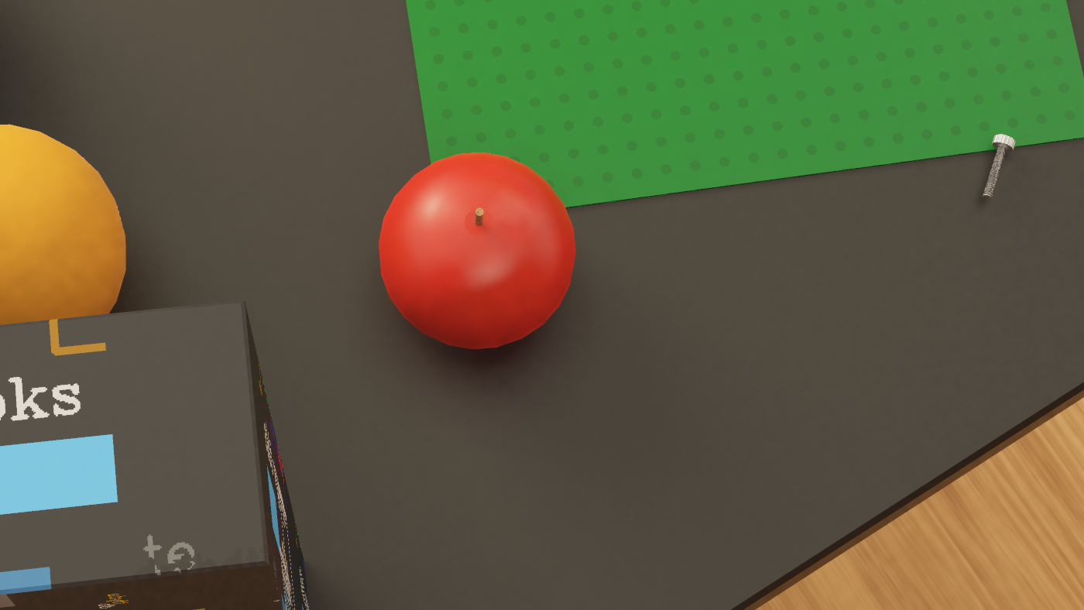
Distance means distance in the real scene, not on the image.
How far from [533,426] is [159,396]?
30.5 centimetres

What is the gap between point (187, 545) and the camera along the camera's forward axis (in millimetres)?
536

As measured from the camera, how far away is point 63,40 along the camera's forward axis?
2.854ft

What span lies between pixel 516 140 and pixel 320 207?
0.068 meters

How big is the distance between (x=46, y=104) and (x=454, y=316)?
0.537 ft

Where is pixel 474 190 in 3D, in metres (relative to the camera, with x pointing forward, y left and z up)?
(0.801, 0.021, 0.035)

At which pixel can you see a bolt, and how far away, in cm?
[1001,147], 86.7 cm

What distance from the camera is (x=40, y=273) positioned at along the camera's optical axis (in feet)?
2.554

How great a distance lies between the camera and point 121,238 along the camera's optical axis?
2.648 feet

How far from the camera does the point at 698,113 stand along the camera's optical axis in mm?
871

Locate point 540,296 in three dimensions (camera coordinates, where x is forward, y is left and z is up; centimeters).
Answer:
(80.6, 0.1, 0.2)

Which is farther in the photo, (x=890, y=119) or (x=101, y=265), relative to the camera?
(x=890, y=119)

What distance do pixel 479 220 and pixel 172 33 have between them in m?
0.146

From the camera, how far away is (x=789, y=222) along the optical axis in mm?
862

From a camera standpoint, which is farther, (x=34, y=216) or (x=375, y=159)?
(x=375, y=159)

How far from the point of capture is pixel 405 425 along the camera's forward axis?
32.97 inches

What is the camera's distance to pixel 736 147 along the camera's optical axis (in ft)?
2.848

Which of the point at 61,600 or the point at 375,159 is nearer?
the point at 61,600
